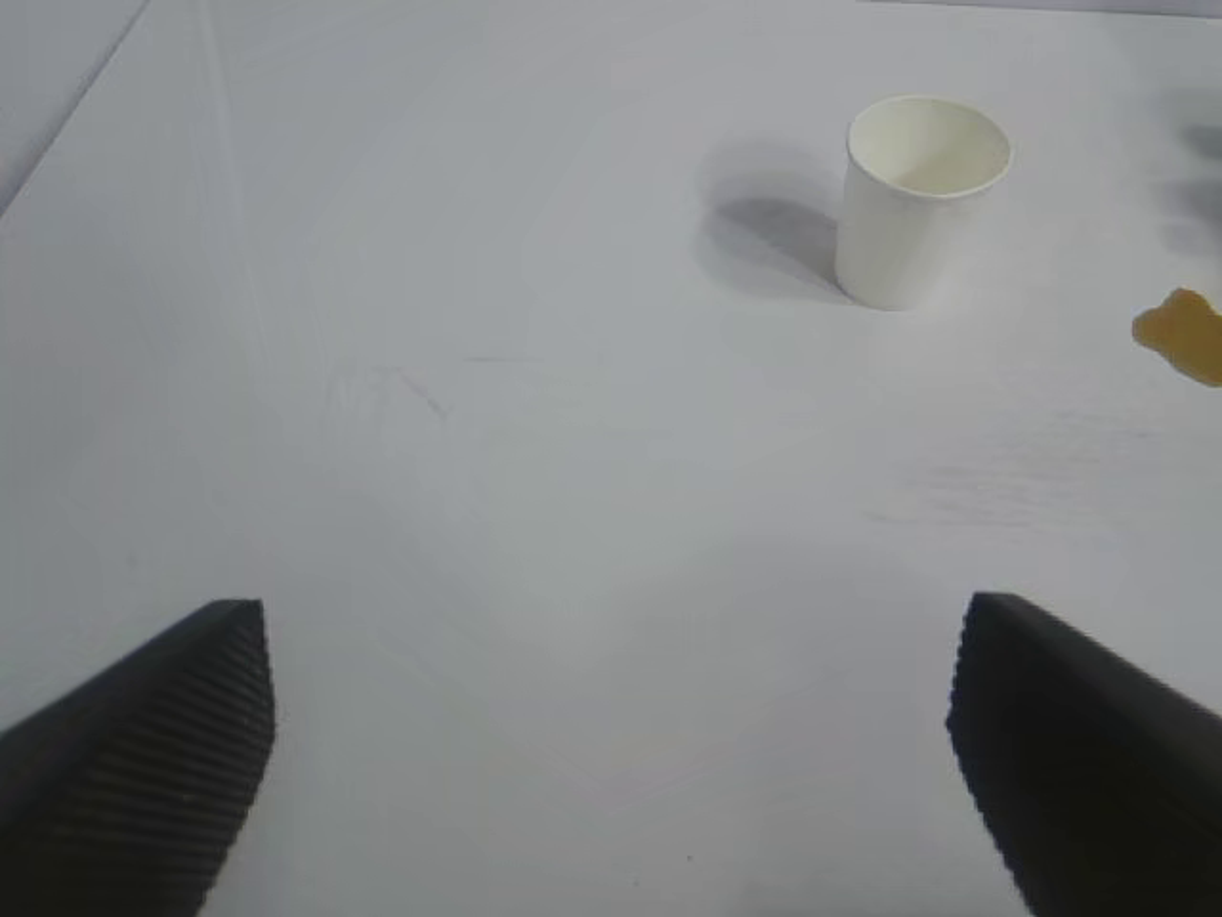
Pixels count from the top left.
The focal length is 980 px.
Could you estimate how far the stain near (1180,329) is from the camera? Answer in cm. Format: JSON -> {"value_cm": 49.8}
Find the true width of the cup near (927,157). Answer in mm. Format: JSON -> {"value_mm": 64}
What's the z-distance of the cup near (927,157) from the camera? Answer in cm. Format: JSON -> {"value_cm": 50.1}
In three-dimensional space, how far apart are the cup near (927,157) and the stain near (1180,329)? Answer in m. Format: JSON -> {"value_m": 0.153}
